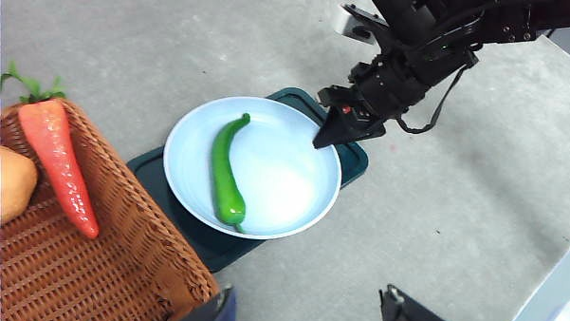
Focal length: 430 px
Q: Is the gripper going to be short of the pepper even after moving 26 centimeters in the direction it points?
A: Yes.
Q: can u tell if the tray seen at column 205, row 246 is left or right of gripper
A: Left.
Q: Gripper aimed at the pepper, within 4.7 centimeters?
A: No.
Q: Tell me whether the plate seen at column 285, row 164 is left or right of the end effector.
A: Left.
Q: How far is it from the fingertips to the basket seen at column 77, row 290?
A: Around 34.7 centimeters.
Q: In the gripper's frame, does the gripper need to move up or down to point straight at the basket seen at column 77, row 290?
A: Down.
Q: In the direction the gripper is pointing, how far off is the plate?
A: Around 41.0 centimeters.
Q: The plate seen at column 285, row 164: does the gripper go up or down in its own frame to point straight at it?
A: Down.
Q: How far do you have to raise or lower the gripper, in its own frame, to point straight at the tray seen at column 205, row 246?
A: Down: 12.1 centimeters.
